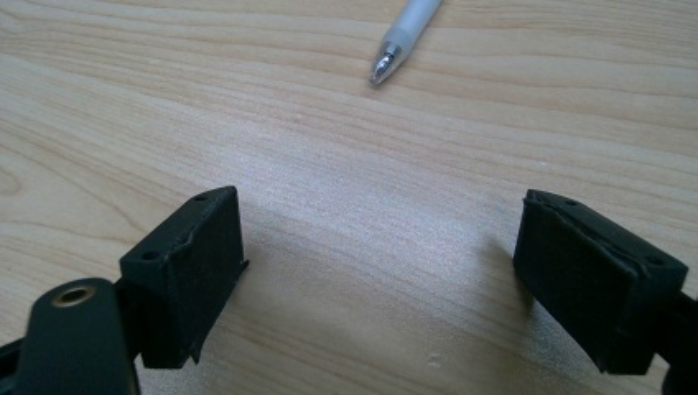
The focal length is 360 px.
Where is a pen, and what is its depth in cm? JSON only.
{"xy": [400, 37], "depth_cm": 13.2}
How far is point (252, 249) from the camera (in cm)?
10.3
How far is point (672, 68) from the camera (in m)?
0.138
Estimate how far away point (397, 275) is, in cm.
10.0
